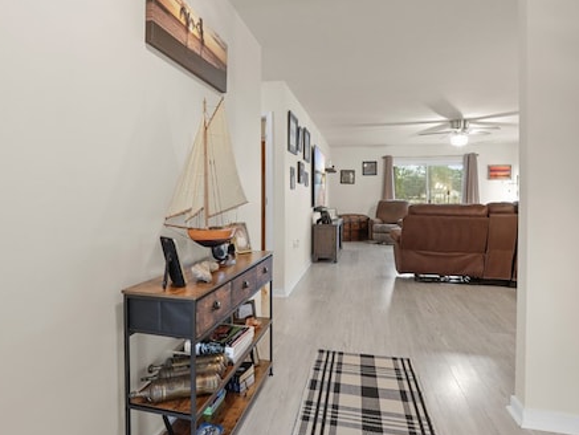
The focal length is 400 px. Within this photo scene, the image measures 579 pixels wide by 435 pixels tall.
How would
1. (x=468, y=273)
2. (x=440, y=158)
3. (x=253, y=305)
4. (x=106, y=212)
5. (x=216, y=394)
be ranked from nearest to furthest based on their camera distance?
(x=106, y=212)
(x=216, y=394)
(x=253, y=305)
(x=468, y=273)
(x=440, y=158)

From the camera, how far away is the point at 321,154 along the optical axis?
26.2ft

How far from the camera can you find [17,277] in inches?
37.4

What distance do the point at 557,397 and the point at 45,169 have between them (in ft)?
8.02

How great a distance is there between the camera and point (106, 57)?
51.0 inches

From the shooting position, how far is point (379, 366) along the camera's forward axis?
2.72m

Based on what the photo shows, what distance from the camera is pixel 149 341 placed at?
64.0 inches

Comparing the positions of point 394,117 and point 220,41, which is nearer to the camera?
point 220,41

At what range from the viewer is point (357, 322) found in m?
3.62

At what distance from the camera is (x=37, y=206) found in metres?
1.01

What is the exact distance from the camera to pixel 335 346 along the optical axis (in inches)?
119

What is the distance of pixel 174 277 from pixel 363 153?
948cm

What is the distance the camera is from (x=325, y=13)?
111 inches

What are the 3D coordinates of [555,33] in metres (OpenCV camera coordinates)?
(1.26, -0.88, 2.08)

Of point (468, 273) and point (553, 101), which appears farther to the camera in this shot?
point (468, 273)

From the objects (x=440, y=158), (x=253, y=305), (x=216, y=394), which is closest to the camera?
(x=216, y=394)

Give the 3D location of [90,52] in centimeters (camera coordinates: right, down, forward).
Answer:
(-65, -54, 121)

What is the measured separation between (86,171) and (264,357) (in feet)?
6.56

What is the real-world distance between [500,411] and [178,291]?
185 cm

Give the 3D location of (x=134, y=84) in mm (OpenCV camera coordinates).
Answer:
(-602, -517, 1470)

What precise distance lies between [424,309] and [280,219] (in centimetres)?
168

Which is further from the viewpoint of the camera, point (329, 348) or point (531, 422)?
point (329, 348)

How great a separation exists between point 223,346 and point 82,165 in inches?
42.6
